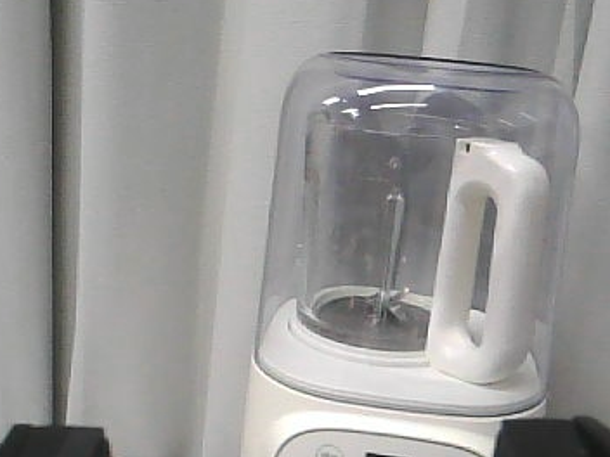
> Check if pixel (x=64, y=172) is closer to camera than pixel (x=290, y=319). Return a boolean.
false
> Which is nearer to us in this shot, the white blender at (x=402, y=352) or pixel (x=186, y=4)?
The white blender at (x=402, y=352) is nearer.
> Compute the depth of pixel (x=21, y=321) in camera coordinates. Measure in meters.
0.741 meters.
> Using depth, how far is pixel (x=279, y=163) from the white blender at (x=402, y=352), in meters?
About 0.151 meters, straight-line.
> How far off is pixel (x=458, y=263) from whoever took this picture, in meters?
0.553 meters.
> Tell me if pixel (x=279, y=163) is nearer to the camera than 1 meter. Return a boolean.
true
